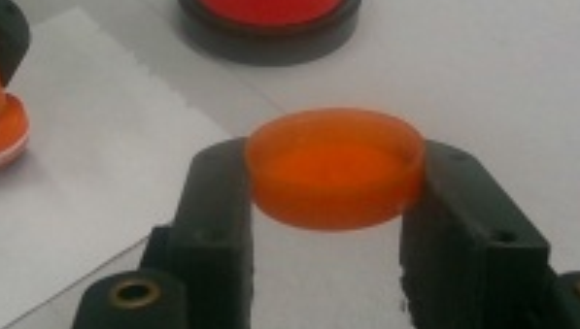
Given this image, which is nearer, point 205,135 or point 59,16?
point 205,135

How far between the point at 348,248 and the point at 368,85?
0.068 m

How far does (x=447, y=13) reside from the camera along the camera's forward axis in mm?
248

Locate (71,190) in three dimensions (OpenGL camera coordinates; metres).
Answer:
(-0.063, -0.008, -0.181)

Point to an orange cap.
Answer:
[333, 164]

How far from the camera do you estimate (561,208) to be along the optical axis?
183 millimetres

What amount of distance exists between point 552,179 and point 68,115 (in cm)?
15.1

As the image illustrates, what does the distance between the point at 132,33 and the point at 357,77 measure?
84 millimetres

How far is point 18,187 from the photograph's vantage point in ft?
0.592

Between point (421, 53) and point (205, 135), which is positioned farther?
point (421, 53)

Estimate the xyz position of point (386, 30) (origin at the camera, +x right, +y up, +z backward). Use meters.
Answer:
(0.036, 0.050, -0.238)

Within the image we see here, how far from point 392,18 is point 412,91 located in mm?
42

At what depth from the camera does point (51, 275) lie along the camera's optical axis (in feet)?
0.530

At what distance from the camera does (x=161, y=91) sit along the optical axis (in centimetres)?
21.1

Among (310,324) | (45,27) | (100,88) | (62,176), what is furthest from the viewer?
(45,27)

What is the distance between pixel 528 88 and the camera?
0.718ft

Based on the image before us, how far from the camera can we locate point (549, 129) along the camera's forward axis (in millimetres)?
206

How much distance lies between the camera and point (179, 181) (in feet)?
0.604
